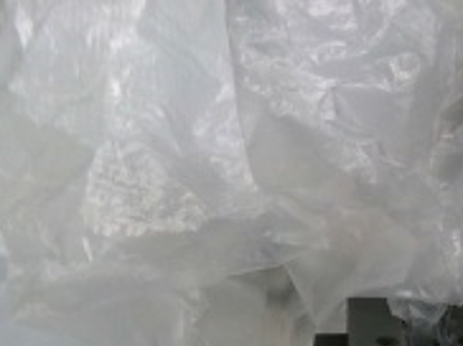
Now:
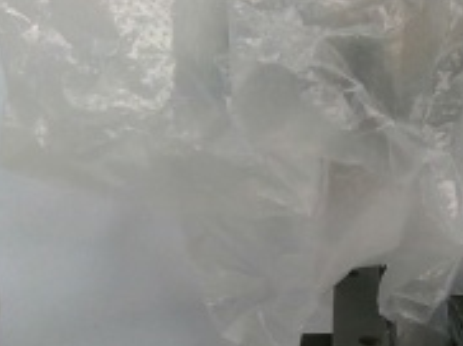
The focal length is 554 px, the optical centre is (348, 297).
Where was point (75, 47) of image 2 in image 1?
[89, 318]
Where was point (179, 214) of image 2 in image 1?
out of view
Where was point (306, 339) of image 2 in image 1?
on the gripper
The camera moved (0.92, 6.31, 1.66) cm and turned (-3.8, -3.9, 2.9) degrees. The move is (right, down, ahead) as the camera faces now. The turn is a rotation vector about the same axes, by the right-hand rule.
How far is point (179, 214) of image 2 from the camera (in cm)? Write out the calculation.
Match in image 1: out of view, so can't triangulate
Estimated depth ≈ 12.1 cm
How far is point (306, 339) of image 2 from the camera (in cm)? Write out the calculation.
Match in image 1: it moves with the camera, so can't triangulate
Estimated depth ≈ 9.2 cm
